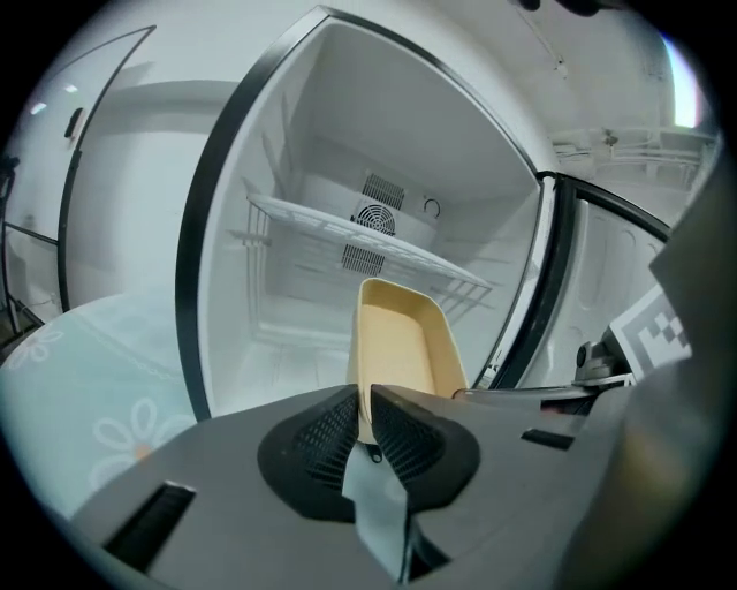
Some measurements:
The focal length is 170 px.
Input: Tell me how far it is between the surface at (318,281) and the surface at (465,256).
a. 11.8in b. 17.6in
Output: a.
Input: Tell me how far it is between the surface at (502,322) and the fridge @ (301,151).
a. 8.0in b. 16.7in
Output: b.
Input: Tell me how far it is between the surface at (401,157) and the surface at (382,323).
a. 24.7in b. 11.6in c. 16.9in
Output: b.
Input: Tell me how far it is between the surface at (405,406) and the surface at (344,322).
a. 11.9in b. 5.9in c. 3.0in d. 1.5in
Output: a.
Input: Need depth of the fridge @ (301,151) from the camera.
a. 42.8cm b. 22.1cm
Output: b.
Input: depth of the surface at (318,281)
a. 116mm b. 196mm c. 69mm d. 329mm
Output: d.
